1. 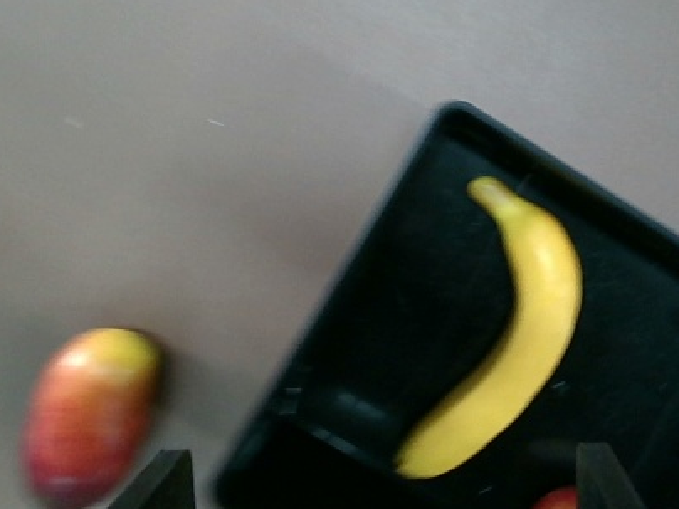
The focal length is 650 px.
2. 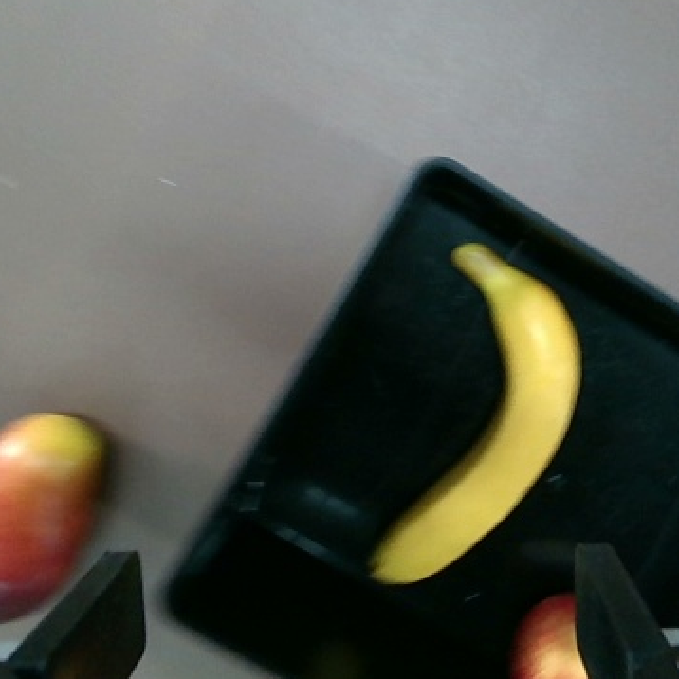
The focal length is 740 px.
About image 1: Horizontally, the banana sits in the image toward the right.
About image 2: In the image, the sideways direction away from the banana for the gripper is left.
